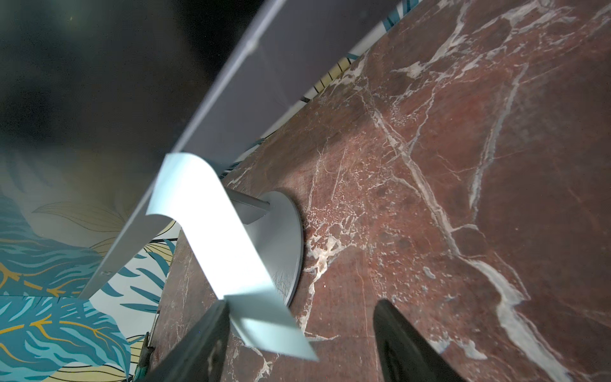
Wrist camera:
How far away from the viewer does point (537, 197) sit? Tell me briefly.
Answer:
Roughly 13.5 centimeters from the viewpoint.
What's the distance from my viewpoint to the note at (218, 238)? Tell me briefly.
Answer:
7.9 centimeters, roughly.
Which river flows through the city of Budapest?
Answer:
The Danube flows through Budapest.
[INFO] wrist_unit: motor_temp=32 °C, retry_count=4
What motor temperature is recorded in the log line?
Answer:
The recorded motor temperature is 32 °C.
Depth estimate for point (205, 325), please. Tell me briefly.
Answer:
Around 7.7 centimeters.
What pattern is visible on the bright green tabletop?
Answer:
The tabletop is reddish-brown, with pale veins.
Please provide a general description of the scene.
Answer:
A grey-framed screen on a round base stands on a reddish-brown surface with pale veins, and a white strip hangs from the edge of the screen. Two dark gripper fingers appear at the bottom of the view. Behind the screen is a surface with a blue, yellow and white leaf pattern.
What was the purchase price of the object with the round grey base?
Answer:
The purchase price cannot be determined from the photograph.
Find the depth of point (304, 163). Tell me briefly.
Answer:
Approximately 33.6 centimeters.
